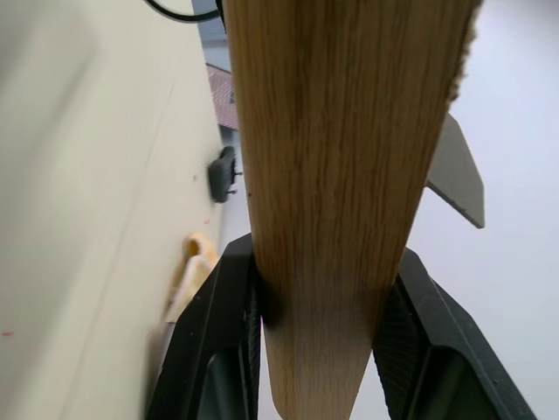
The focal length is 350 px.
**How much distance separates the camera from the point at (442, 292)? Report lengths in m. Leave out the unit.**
0.066

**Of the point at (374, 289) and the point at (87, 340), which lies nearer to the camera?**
point at (374, 289)

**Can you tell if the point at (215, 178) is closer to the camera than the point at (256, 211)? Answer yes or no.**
No.

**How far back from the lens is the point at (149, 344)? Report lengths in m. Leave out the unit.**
0.348

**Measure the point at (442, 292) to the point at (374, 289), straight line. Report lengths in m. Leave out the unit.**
0.013

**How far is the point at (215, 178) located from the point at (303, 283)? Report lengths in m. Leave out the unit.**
0.596

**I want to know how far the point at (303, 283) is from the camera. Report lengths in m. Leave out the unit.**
0.067

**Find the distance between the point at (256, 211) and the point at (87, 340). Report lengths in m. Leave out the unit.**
0.239

